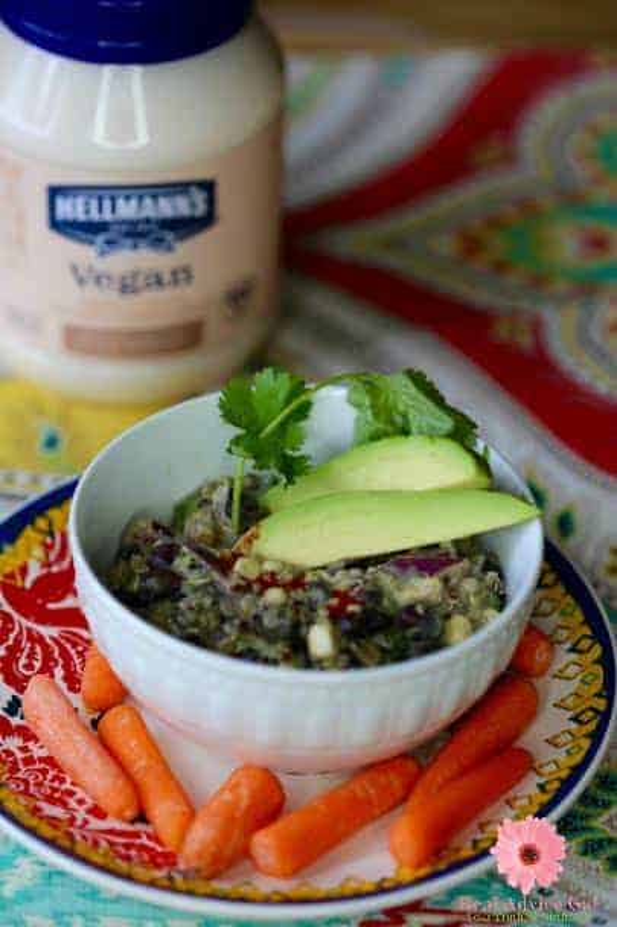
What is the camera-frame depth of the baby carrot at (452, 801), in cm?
60.2
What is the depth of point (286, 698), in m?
0.596
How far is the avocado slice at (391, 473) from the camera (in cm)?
64.6
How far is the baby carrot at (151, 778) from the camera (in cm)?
61.4
